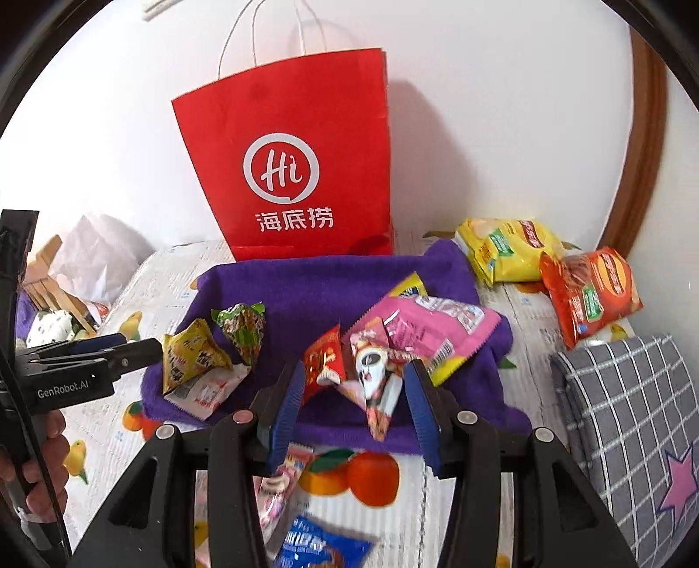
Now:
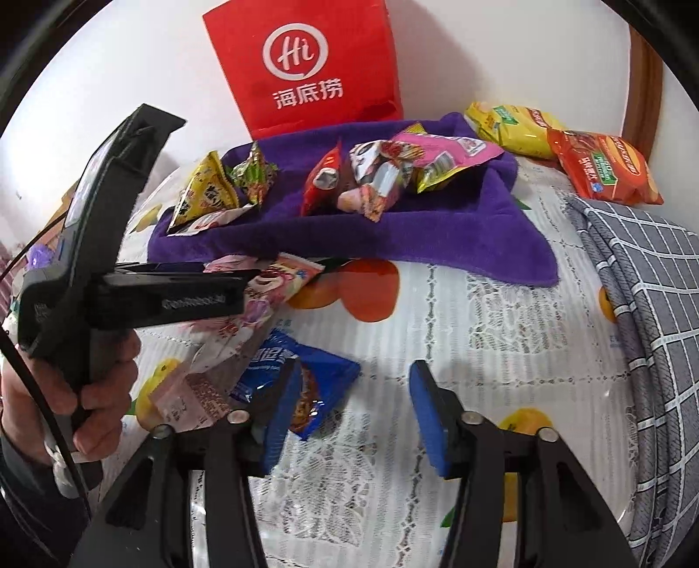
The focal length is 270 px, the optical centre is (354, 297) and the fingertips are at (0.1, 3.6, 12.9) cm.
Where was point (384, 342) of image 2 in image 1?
[389, 522]
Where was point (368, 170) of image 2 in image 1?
[375, 392]
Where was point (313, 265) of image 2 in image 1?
[315, 453]
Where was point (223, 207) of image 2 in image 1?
[217, 367]
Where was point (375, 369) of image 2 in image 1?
[383, 541]
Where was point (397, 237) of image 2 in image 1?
[397, 444]
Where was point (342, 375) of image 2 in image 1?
[360, 552]
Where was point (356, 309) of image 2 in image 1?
[364, 497]
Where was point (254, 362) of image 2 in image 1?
[289, 543]
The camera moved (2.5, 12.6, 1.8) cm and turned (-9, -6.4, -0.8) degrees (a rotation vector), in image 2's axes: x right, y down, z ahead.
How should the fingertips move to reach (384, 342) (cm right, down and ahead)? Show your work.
Same point in image 1: (389, 522)
Lens distortion: too large to triangulate
Estimated depth ~ 16.0 cm
Right of the camera = (x - centre x) * depth / focal length = (384 - 354) * 16.0 / 270 = 1.8 cm
Down from the camera = (y - centre y) * depth / focal length = (342 - 297) * 16.0 / 270 = 2.7 cm
Offset = (right, down, depth) - fingertips = (1.8, 2.7, 16.0) - (0.1, 3.6, 12.9) = (1.7, -0.9, 3.1) cm
Would closing now pinch that exact spot? no
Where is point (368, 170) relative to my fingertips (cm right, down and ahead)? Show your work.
Same point in image 1: (375, 392)
Lens distortion: too large to triangulate
Estimated depth ~ 17.1 cm
Right of the camera ~ 0.9 cm
Down from the camera ~ -8.8 cm
Offset = (right, down, depth) - fingertips = (0.9, -8.8, 17.1) - (0.1, 3.6, 12.9) = (0.8, -12.4, 4.2) cm
Would closing now pinch that exact spot? no
